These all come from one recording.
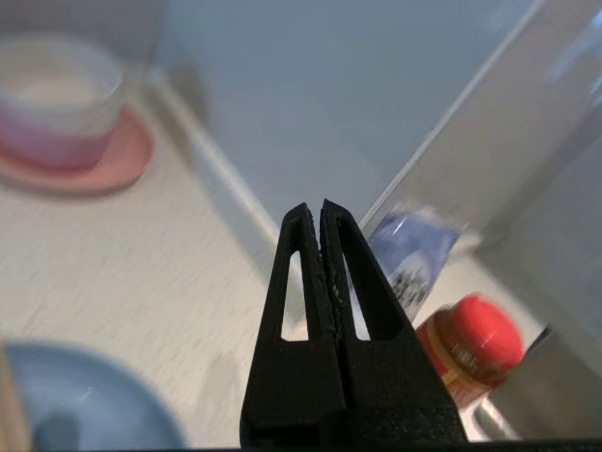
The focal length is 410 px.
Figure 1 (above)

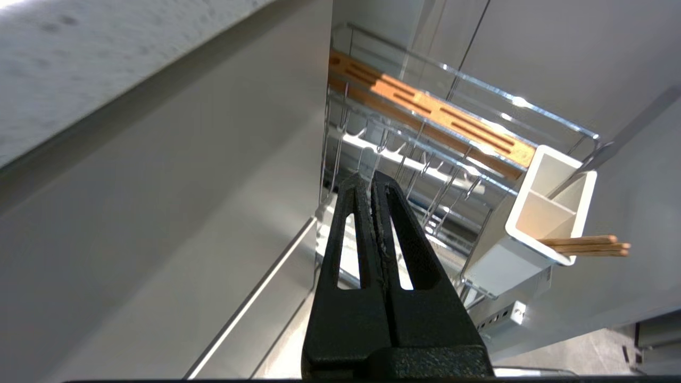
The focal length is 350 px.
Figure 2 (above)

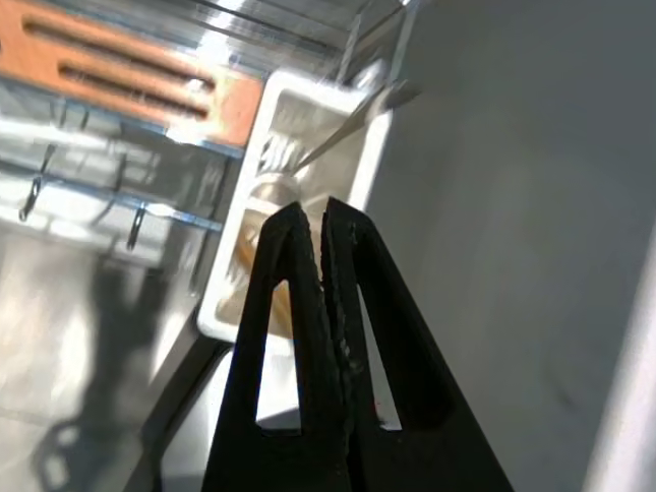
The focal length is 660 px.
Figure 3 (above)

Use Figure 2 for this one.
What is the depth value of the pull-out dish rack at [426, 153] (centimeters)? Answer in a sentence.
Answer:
It's roughly 51.7 centimetres from the lens.
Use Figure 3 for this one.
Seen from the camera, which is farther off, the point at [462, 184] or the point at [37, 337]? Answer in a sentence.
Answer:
That's the point at [37, 337].
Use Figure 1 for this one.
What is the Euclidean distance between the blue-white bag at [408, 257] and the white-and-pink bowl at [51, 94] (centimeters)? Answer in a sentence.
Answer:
My estimate is 38.6 centimetres.
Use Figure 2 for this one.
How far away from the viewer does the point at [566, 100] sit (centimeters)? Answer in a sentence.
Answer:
Its depth is about 56.8 centimetres.
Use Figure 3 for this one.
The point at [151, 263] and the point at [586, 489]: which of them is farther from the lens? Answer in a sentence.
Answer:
It's the point at [151, 263].
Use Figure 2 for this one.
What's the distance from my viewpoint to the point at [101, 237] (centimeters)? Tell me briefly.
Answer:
About 19.3 centimetres.
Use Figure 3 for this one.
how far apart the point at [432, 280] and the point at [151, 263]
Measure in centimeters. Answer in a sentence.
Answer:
They're about 70.6 centimetres apart.
